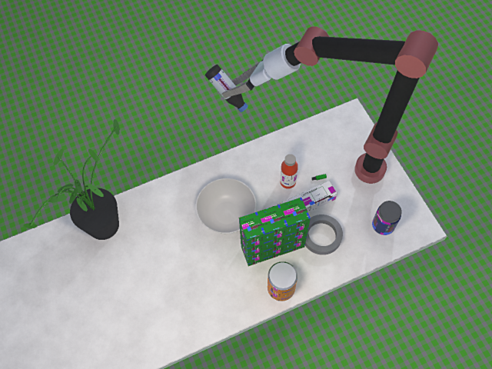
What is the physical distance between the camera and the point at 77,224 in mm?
1535

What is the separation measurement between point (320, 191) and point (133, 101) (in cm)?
140.4

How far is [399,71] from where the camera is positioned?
1278 mm

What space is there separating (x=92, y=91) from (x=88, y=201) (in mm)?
1430

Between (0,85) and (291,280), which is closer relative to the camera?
(291,280)

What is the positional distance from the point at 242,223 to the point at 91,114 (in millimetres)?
1544

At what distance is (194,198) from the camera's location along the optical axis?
1685 mm

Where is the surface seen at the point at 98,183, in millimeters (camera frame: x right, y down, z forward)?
(-643, -5, 2578)

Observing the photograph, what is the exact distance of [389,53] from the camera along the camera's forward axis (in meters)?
1.263

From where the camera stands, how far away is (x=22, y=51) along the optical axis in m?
2.909

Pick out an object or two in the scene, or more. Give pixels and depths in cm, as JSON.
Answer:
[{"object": "jar", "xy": [387, 217], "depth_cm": 153.9}, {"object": "bottle", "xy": [288, 171], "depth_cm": 160.4}]

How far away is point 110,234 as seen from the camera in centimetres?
160.7

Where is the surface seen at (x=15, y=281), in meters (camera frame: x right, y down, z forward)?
(-0.618, 0.261, 1.585)

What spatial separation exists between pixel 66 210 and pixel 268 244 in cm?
132.2

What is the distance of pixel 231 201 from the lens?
1.674m

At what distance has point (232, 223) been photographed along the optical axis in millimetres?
1644

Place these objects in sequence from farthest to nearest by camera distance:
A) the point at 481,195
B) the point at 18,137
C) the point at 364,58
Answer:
the point at 18,137 > the point at 481,195 > the point at 364,58

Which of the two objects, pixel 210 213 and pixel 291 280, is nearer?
pixel 291 280
